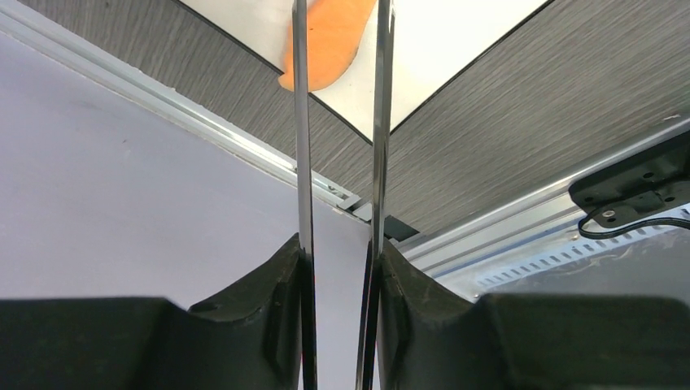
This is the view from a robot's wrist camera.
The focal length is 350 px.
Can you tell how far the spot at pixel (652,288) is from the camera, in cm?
39.2 cm.
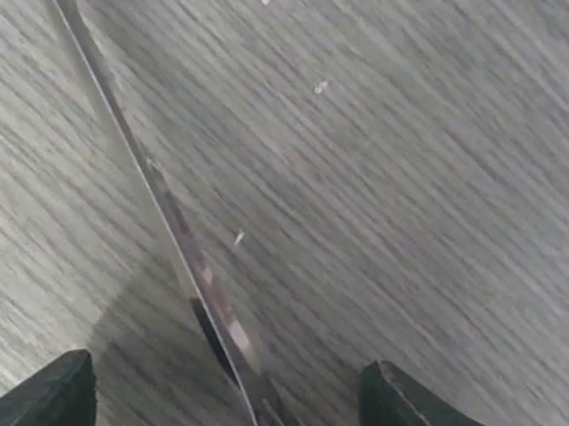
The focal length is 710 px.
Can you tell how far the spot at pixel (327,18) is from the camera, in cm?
14.8 cm.
